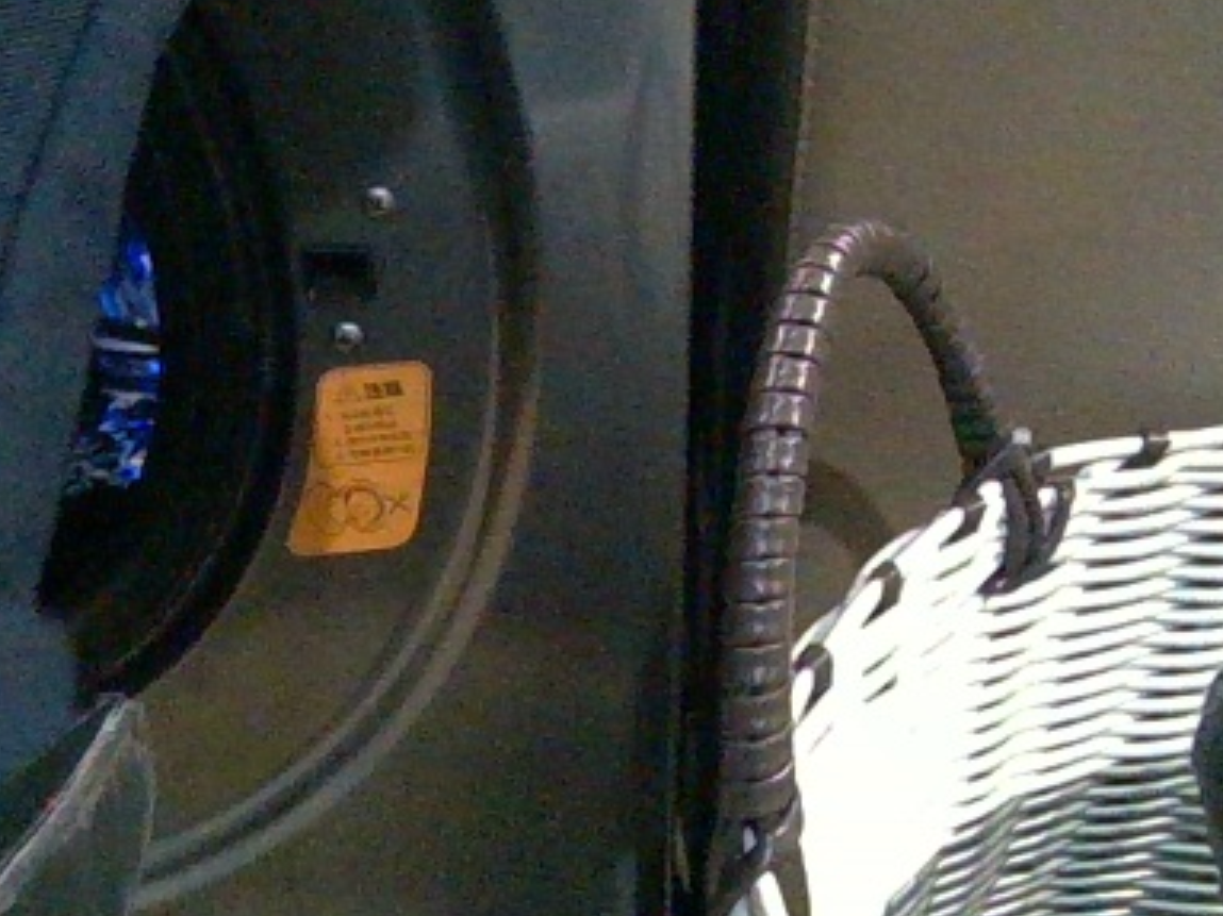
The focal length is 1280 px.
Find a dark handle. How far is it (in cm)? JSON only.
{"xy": [793, 515], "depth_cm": 20.0}
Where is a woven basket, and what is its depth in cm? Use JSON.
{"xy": [1048, 706], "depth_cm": 36.1}
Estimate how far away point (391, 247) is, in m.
0.32
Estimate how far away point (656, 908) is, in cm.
43.7
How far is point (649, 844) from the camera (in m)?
0.42
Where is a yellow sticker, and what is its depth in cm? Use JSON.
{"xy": [362, 464], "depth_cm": 35.5}
